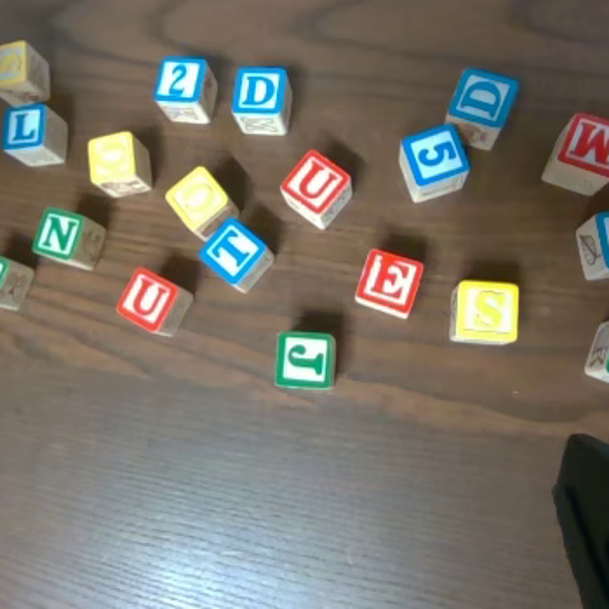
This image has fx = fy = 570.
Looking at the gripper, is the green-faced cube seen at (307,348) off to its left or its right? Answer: right
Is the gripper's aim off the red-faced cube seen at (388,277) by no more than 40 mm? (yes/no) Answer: no
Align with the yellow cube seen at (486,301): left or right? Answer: right
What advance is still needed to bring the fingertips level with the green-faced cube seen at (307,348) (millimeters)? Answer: 197
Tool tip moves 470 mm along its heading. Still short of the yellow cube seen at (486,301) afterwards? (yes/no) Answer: no
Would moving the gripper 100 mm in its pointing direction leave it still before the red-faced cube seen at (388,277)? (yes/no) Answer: yes
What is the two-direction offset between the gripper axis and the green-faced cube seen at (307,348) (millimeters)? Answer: 28 to the right and 85 down
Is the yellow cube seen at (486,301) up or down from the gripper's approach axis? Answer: down
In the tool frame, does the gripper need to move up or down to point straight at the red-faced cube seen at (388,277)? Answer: down
